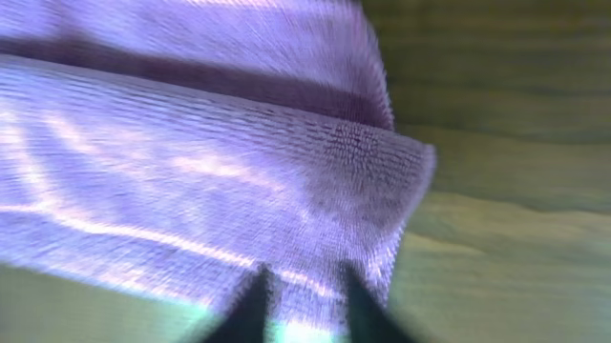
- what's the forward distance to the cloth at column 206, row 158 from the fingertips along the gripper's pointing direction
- 5.1 cm
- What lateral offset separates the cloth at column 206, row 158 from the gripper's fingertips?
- left 4.2 cm
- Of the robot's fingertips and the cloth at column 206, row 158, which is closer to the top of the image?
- the cloth at column 206, row 158
